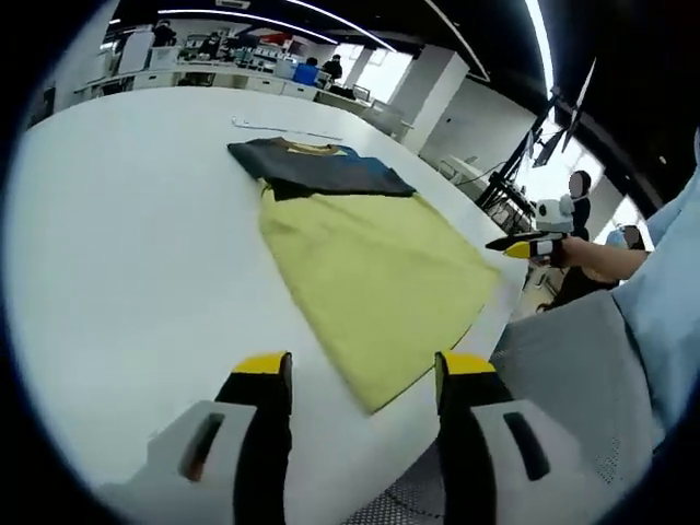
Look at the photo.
Looking at the T-shirt seen at (x=373, y=263) and the thin pale strip seen at (x=287, y=129), the camera sits closer to the T-shirt.
Looking at the point at (x=334, y=86) and the point at (x=435, y=286), the camera sits closer to the point at (x=435, y=286).
Looking at the point at (x=336, y=135) and the point at (x=252, y=150), the camera sits closer to the point at (x=252, y=150).
In this image, the depth of the point at (x=216, y=188) is roughly 0.22 metres.
From the thin pale strip seen at (x=287, y=129) to the T-shirt seen at (x=373, y=263) it is 0.42 metres.
The camera sees the point at (x=334, y=280) at a depth of 0.20 metres.
